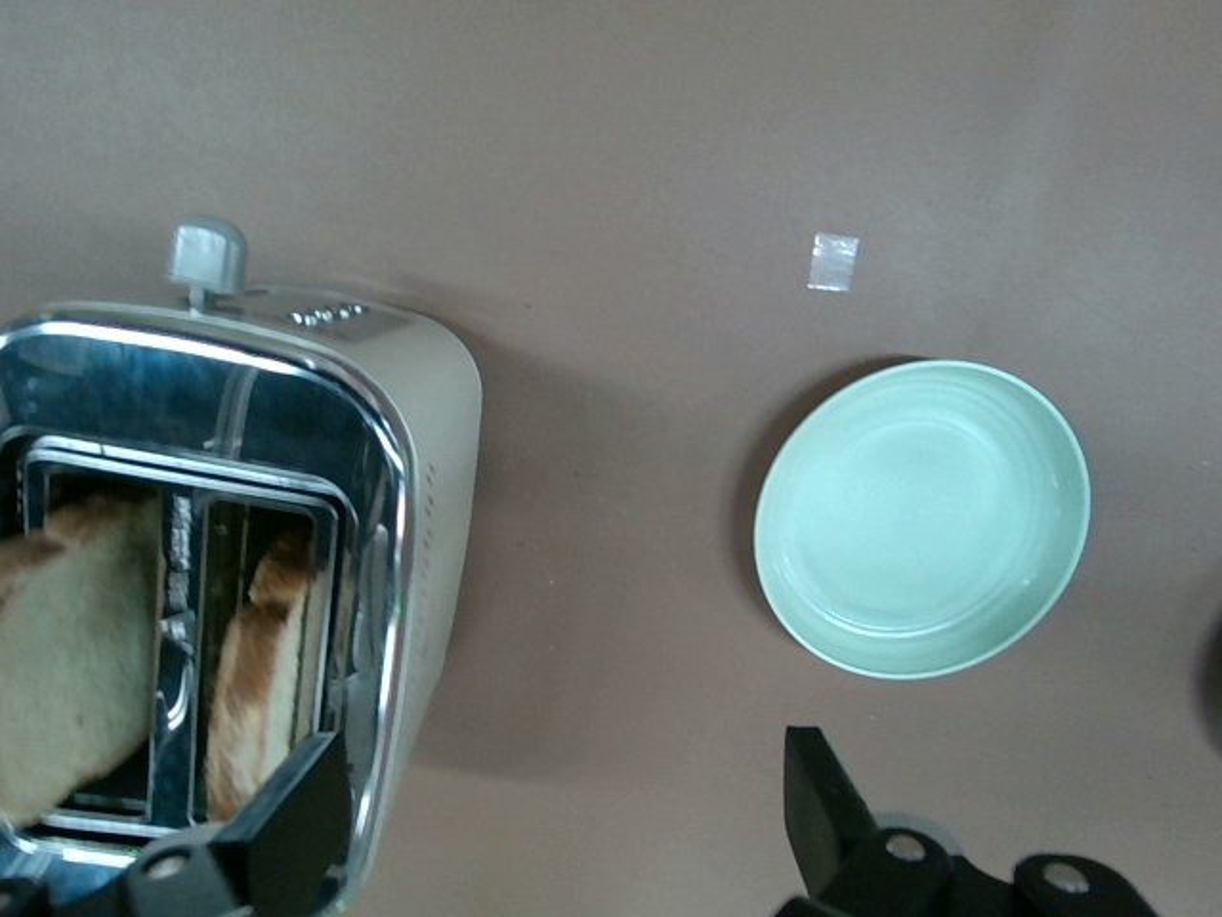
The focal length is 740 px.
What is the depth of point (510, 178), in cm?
39.2
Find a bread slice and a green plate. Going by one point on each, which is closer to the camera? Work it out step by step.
Bread slice: pixel (79, 581), depth: about 24.2 cm
Green plate: pixel (923, 516), depth: about 44.8 cm
Depths: 24.2 < 44.8
Closer: bread slice
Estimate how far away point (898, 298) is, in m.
0.418
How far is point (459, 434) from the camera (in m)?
0.340
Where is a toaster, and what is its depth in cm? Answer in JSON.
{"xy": [270, 409], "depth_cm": 23.8}
